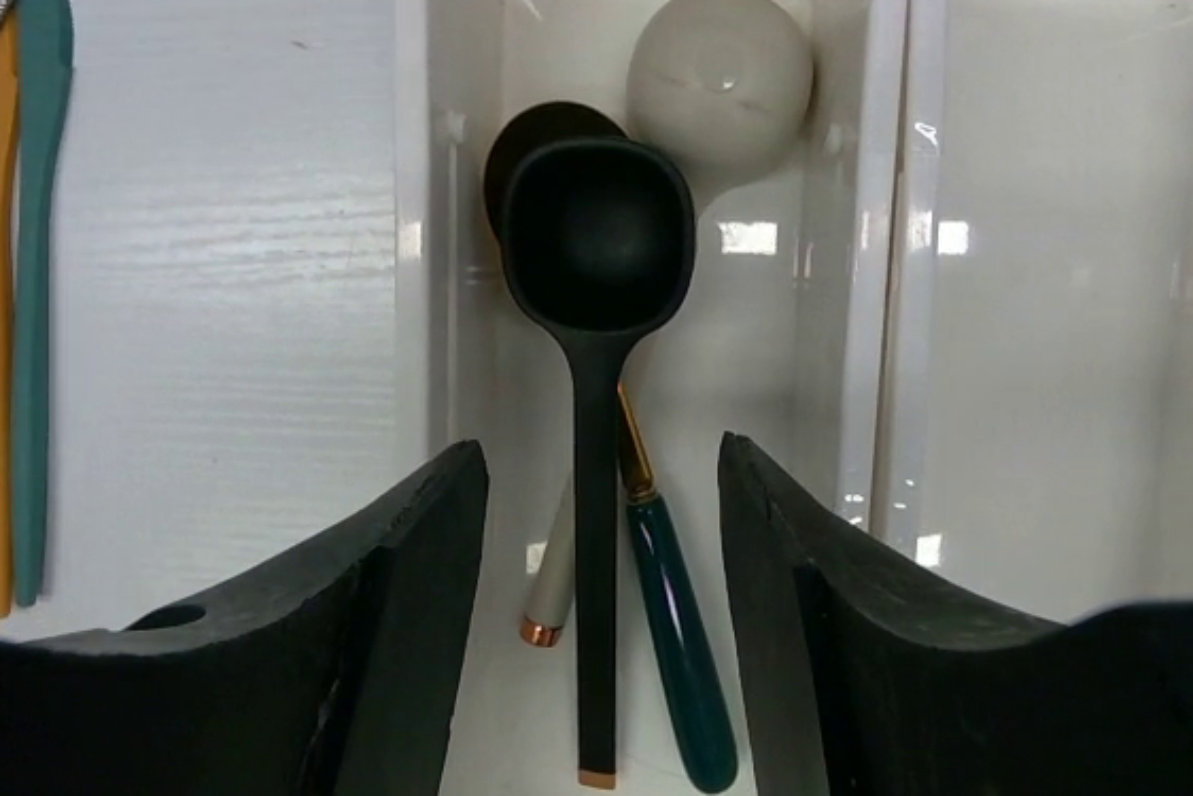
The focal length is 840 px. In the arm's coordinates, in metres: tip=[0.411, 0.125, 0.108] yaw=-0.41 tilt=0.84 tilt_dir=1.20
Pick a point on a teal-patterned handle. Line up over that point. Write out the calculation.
Teal-patterned handle: at (43, 3)
Spot straight below the gripper: (619, 422)
Gap right in the image ≈ -0.154 m
Gap up in the image ≈ 0.112 m
Image right, in the arm's axes = (cos(yaw), sin(yaw)) = (cos(-0.41), sin(-0.41)) = (0.917, -0.399)
Image up, in the arm's axes = (-sin(yaw), cos(yaw)) = (0.399, 0.917)
Move = gap right · image right + gap up · image up = -0.154 · (0.917, -0.399) + 0.112 · (0.399, 0.917) = (-0.097, 0.164) m
Goal = tip + move = (0.411, 0.125) + (-0.097, 0.164) = (0.314, 0.289) m
Length of the move = √((-0.097)² + 0.164²) = 0.191 m
Lined up to begin with (within 0.02 m)? 0.191 ≥ 0.02, so no
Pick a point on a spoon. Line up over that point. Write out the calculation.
Spoon: at (599, 223)
Spot straight below the gripper: (619, 422)
Gap right in the image ≈ -0.004 m
Gap up in the image ≈ 0.046 m
Image right, in the arm's axes = (cos(yaw), sin(yaw)) = (cos(-0.41), sin(-0.41)) = (0.917, -0.399)
Image up, in the arm's axes = (-sin(yaw), cos(yaw)) = (0.399, 0.917)
Move = gap right · image right + gap up · image up = -0.004 · (0.917, -0.399) + 0.046 · (0.399, 0.917) = (0.015, 0.044) m
Goal = tip + move = (0.411, 0.125) + (0.015, 0.044) = (0.426, 0.169) m
Length of the move = √(0.015² + 0.044²) = 0.046 m
Lined up to begin with (within 0.02 m)? 0.046 ≥ 0.02, so no
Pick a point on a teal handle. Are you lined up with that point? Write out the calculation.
Teal handle: at (695, 697)
Spot straight below the gripper: (619, 422)
Gap right in the image ≈ 0.017 m
Gap up in the image ≈ -0.074 m
Image right, in the arm's axes = (cos(yaw), sin(yaw)) = (cos(-0.41), sin(-0.41)) = (0.917, -0.399)
Image up, in the arm's axes = (-sin(yaw), cos(yaw)) = (0.399, 0.917)
Move = gap right · image right + gap up · image up = 0.017 · (0.917, -0.399) + (-0.074) · (0.399, 0.917) = (-0.014, -0.075) m
Goal = tip + move = (0.411, 0.125) + (-0.014, -0.075) = (0.397, 0.050) m
Length of the move = √((-0.014)² + (-0.075)²) = 0.076 m
Lined up (within 0.02 m)? 0.076 ≥ 0.02, so no
